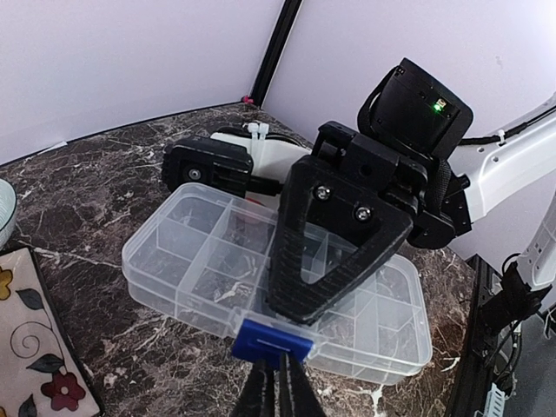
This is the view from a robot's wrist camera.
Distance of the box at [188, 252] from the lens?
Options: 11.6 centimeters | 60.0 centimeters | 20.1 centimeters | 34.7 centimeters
11.6 centimeters
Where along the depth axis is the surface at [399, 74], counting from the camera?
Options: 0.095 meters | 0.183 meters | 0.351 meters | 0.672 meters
0.183 meters
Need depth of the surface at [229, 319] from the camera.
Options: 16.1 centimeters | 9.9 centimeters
9.9 centimeters
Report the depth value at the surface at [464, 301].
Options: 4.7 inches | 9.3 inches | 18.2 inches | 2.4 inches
18.2 inches
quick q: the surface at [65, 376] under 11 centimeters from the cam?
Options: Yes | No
No
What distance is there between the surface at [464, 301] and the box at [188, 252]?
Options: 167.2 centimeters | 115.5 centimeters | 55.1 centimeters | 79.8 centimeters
55.1 centimeters
